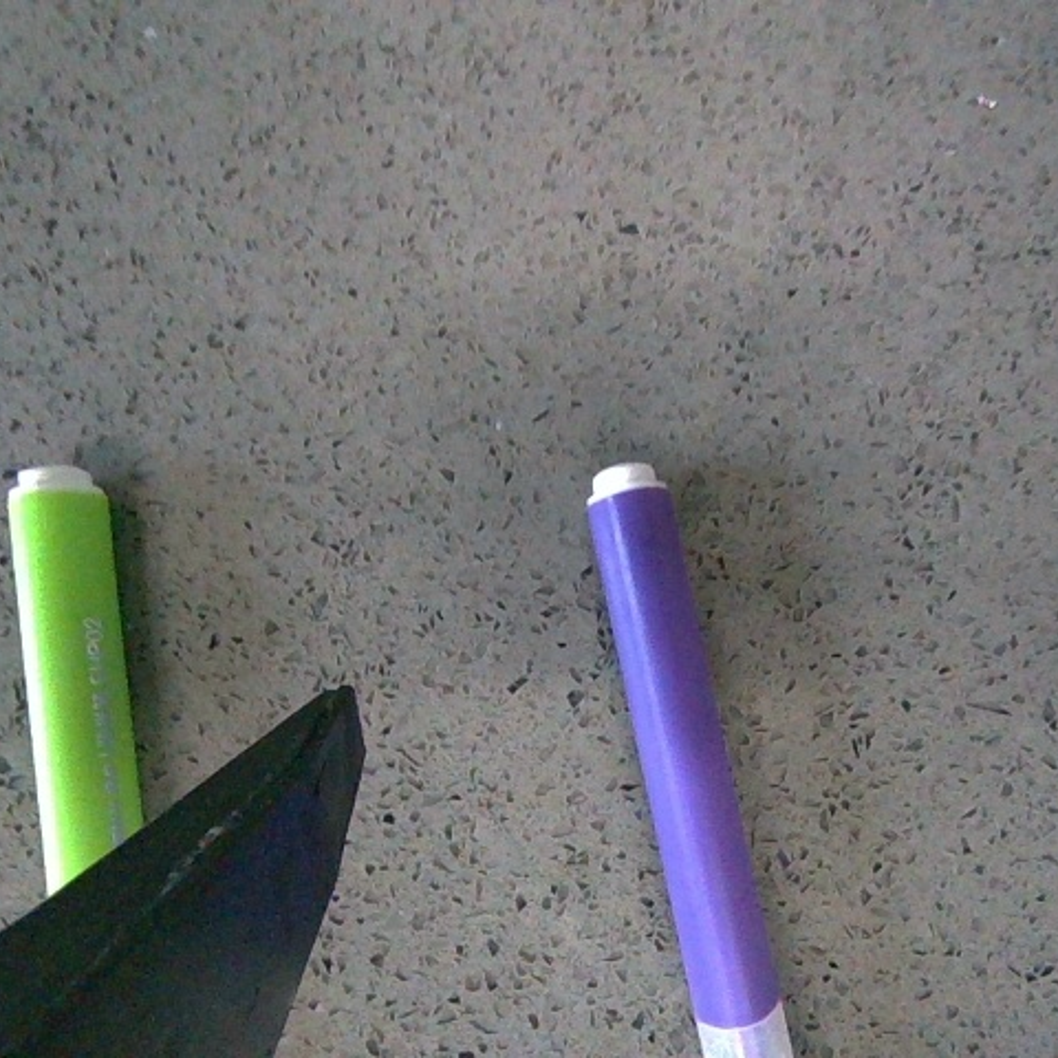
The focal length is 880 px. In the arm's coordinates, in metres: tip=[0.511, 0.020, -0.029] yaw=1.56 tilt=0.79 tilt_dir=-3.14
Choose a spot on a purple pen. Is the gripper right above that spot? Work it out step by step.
Purple pen: pixel (732, 986)
Where the gripper would land: (678, 744)
Offset right in the image ≈ 0.008 m
Offset up in the image ≈ -0.039 m
Image right, in the arm's axes = (cos(yaw), sin(yaw)) = (cos(1.56), sin(1.56)) = (0.011, 1.000)
Image up, in the arm's axes = (-sin(yaw), cos(yaw)) = (-1.000, 0.011)
Move = offset right · image right + offset up · image up = 0.008 · (0.011, 1.000) + (-0.039) · (-1.000, 0.011) = (0.039, 0.008) m
Target = tip + move = (0.511, 0.020) + (0.039, 0.008) = (0.550, 0.028) m
Distance to move = √(0.039² + 0.008²) = 0.040 m
Lined up (within 0.02 m)? 0.040 ≥ 0.02, so no
